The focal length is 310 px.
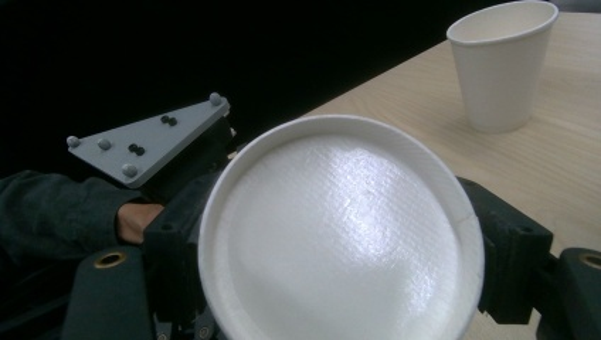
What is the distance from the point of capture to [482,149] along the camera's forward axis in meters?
0.321

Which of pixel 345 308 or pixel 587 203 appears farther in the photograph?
pixel 587 203

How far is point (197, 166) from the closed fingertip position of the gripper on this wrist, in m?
0.075

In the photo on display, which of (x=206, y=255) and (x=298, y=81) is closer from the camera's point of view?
(x=206, y=255)

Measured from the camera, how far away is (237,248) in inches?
2.87

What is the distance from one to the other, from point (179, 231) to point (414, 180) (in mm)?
57

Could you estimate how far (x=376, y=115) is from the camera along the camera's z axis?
0.447 meters

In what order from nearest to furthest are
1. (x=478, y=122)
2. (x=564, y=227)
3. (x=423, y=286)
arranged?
1. (x=423, y=286)
2. (x=564, y=227)
3. (x=478, y=122)

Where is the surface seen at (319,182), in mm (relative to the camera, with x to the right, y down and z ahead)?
(5, 3, 80)

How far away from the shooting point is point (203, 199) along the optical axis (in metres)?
0.081

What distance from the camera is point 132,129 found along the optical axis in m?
0.158

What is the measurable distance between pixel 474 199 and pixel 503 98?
281mm

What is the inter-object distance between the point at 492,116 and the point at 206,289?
347 mm

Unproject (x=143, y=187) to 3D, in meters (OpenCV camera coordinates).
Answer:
(-0.073, 0.008, 0.145)

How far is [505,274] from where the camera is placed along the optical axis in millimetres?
68

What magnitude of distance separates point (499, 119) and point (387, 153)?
1.006ft

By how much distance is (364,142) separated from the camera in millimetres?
81

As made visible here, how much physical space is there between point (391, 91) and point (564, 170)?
0.263 meters

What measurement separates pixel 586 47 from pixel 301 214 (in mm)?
503

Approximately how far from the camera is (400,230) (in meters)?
0.074

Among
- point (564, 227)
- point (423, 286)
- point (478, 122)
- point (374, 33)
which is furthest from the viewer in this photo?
point (374, 33)

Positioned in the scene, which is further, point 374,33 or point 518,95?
point 374,33

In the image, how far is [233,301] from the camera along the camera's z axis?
2.64 inches

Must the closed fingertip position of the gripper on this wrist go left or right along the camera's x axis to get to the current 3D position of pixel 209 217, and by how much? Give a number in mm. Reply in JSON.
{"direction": "left", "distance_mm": 30}

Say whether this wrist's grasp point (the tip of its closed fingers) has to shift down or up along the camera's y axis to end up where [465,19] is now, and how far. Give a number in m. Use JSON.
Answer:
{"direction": "up", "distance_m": 0.164}

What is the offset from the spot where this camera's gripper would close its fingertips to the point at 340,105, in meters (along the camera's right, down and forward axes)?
(0.059, -0.112, 0.396)

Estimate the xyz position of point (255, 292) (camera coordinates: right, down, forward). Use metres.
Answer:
(-0.010, 0.028, 0.069)
